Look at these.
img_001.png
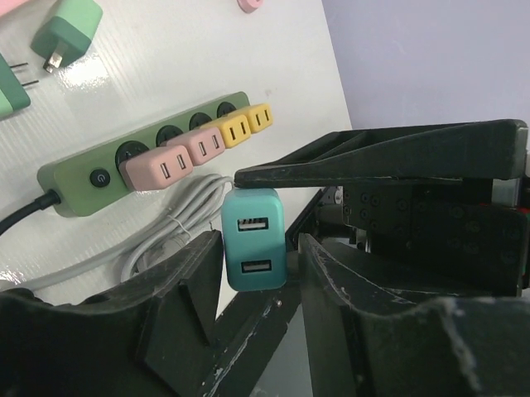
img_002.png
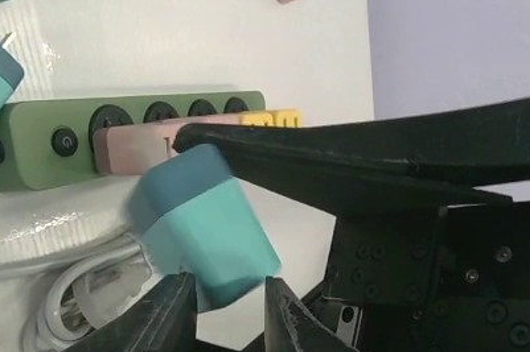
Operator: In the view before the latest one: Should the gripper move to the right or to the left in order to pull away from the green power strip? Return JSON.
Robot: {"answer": "right"}
